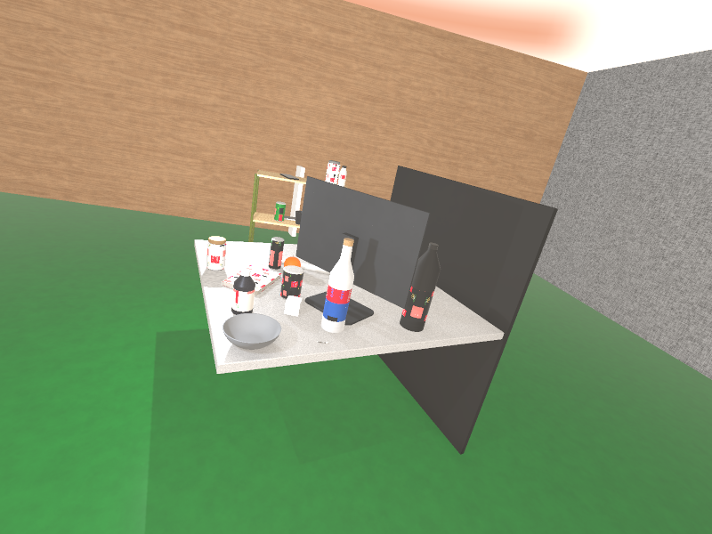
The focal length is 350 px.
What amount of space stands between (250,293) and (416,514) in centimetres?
98.5

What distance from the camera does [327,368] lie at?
195.6 centimetres

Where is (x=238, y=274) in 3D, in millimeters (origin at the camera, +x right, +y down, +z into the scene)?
(-454, 29, 1361)

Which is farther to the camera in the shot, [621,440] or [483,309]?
[621,440]

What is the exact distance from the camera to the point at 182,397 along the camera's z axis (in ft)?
5.13

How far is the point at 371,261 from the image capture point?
1174 millimetres

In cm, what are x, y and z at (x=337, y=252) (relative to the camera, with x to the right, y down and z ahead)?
(-6.5, -5.2, 125.8)

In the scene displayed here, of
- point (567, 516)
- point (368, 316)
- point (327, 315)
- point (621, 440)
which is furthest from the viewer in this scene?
point (621, 440)

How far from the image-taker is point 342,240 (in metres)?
1.20

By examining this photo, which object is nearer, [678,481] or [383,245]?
[383,245]

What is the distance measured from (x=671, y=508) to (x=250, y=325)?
1925 mm

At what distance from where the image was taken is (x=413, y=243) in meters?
1.07

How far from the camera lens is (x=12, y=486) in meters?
1.10

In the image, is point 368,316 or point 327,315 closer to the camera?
point 327,315

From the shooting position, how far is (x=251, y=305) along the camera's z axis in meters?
1.12

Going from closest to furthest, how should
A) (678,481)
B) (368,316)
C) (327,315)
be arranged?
(327,315), (368,316), (678,481)

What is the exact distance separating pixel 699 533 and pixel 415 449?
3.815 feet

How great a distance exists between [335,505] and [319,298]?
72.7 centimetres

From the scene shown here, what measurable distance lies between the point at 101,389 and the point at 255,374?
648mm

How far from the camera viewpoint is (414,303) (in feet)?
3.96

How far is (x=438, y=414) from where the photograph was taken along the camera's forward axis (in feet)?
5.55

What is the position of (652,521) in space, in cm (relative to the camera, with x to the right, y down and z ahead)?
(120.3, 102.9, 143.1)

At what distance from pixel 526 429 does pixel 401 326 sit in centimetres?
108.8
